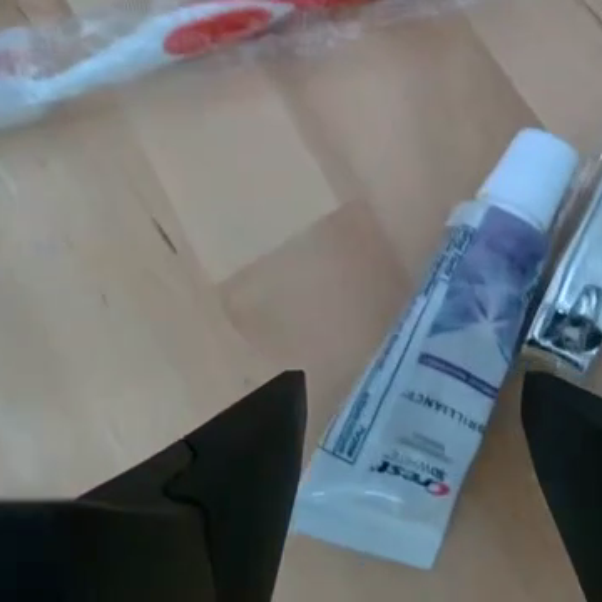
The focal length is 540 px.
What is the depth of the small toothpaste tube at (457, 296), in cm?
11.9
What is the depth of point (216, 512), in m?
0.06
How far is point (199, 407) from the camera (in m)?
0.14
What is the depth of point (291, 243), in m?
0.14
